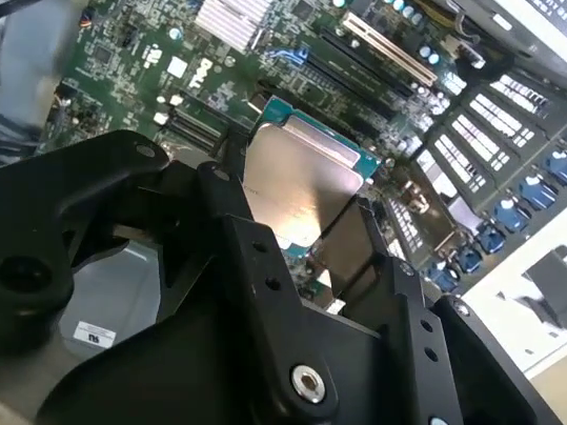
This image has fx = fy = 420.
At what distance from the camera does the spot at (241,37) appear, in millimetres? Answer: 308
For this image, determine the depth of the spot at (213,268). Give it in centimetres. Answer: 8.6
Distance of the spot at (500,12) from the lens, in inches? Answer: 7.2
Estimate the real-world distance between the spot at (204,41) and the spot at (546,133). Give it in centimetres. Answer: 24.5
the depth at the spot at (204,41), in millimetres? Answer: 314
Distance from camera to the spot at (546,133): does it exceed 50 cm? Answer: no
